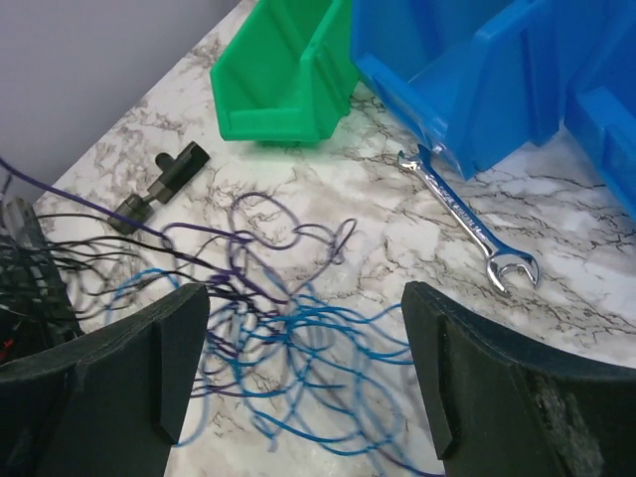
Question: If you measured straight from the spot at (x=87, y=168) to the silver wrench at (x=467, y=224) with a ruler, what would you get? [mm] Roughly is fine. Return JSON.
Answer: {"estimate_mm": 546}

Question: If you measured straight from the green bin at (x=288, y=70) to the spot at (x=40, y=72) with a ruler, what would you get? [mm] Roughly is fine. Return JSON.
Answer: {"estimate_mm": 403}

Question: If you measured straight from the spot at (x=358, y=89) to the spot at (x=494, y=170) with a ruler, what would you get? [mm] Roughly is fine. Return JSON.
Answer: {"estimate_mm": 176}

